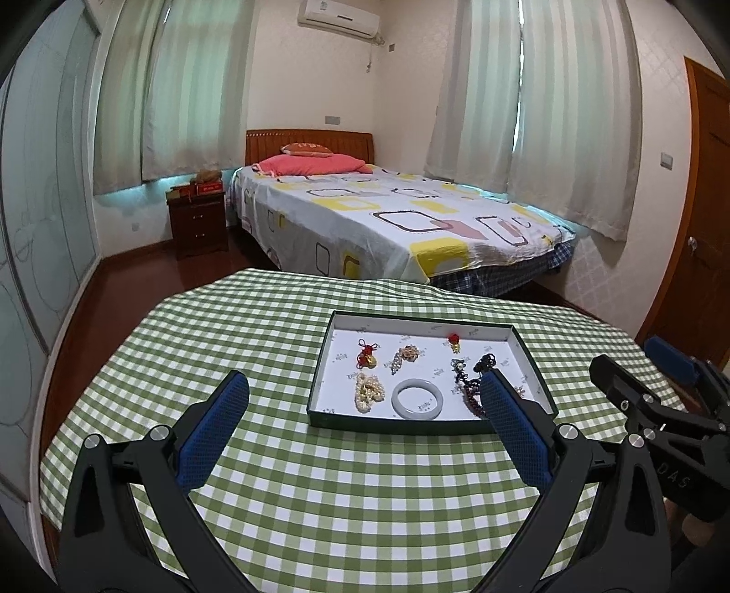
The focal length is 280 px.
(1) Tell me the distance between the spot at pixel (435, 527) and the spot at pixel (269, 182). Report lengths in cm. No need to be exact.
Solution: ~178 cm
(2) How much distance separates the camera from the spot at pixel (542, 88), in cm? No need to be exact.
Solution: ~118 cm
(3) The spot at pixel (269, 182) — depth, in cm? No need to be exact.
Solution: ~158 cm
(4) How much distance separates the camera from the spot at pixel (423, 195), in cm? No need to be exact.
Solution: ~142 cm
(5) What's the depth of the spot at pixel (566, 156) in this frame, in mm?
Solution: ~1227 mm
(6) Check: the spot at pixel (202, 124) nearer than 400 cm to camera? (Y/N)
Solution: Y
